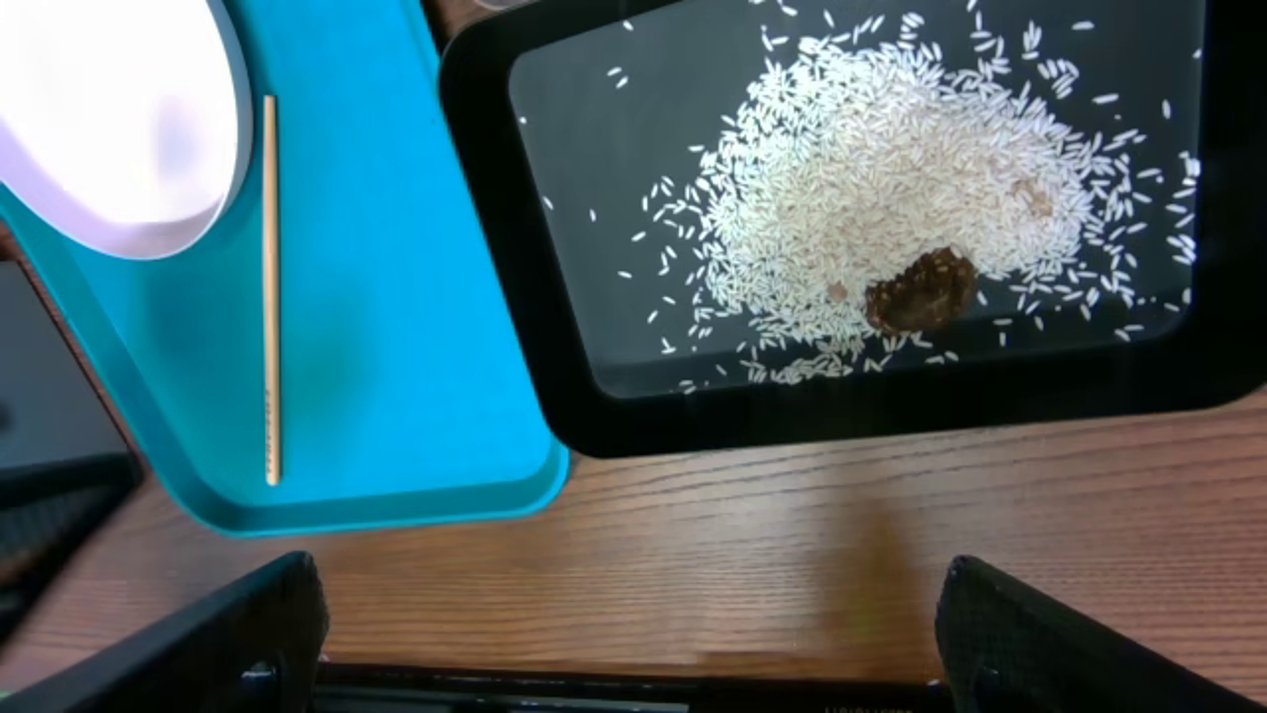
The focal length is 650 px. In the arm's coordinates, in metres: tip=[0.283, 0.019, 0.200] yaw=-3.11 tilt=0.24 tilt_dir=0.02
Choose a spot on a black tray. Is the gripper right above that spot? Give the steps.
Black tray: pixel (1190, 369)
Spot straight below the gripper: (746, 245)
Gap right in the image ≈ 0.170 m
Gap up in the image ≈ -0.033 m
Image right, in the arm's axes = (cos(yaw), sin(yaw)) = (cos(-3.11), sin(-3.11)) = (-1.000, -0.032)
Image up, in the arm's axes = (-sin(yaw), cos(yaw)) = (0.032, -1.000)
Move = gap right · image right + gap up · image up = 0.170 · (-1.000, -0.032) + (-0.033) · (0.032, -1.000) = (-0.171, 0.028) m
New position = tip + move = (0.283, 0.019) + (-0.171, 0.028) = (0.112, 0.047) m
Length of the move = √((-0.171)² + 0.028²) = 0.173 m
Lined up (within 0.02 m)? 0.173 ≥ 0.02, so no
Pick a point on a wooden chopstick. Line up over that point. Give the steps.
Wooden chopstick: pixel (270, 100)
Spot straight below the gripper: (746, 245)
Gap right in the image ≈ -0.228 m
Gap up in the image ≈ 0.056 m
Image right, in the arm's axes = (cos(yaw), sin(yaw)) = (cos(-3.11), sin(-3.11)) = (-1.000, -0.032)
Image up, in the arm's axes = (-sin(yaw), cos(yaw)) = (0.032, -1.000)
Move = gap right · image right + gap up · image up = -0.228 · (-1.000, -0.032) + 0.056 · (0.032, -1.000) = (0.230, -0.049) m
New position = tip + move = (0.283, 0.019) + (0.230, -0.049) = (0.513, -0.030) m
Length of the move = √(0.230² + (-0.049)²) = 0.235 m
Lined up before moving (within 0.02 m)? 0.235 ≥ 0.02, so no
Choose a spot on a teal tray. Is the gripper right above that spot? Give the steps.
Teal tray: pixel (420, 446)
Spot straight below the gripper: (746, 245)
Gap right in the image ≈ -0.176 m
Gap up in the image ≈ -0.130 m
Image right, in the arm's axes = (cos(yaw), sin(yaw)) = (cos(-3.11), sin(-3.11)) = (-1.000, -0.032)
Image up, in the arm's axes = (-sin(yaw), cos(yaw)) = (0.032, -1.000)
Move = gap right · image right + gap up · image up = -0.176 · (-1.000, -0.032) + (-0.130) · (0.032, -1.000) = (0.172, 0.136) m
New position = tip + move = (0.283, 0.019) + (0.172, 0.136) = (0.455, 0.155) m
Length of the move = √(0.172² + 0.136²) = 0.219 m
Lined up (within 0.02 m)? 0.219 ≥ 0.02, so no
